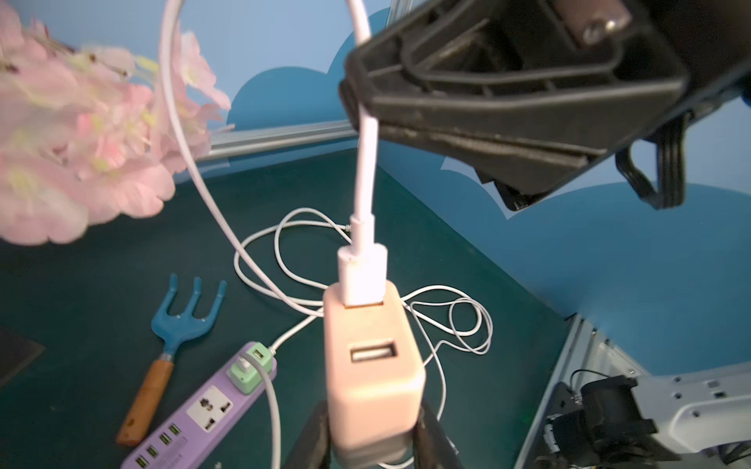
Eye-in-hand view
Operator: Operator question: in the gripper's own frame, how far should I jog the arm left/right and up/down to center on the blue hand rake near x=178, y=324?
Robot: Left 0.248 m; down 0.140 m
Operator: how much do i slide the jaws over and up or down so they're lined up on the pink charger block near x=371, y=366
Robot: Right 0.000 m; up 0.030 m
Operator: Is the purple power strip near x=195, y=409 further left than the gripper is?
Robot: Yes
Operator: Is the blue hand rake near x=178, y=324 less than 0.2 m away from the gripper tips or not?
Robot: No
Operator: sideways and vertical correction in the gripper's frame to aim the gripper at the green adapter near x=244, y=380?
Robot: Left 0.136 m; down 0.153 m
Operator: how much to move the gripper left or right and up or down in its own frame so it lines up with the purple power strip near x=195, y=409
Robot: Left 0.185 m; down 0.173 m
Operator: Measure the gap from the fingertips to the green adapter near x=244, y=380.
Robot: 0.244 m
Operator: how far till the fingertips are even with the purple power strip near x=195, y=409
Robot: 0.116 m
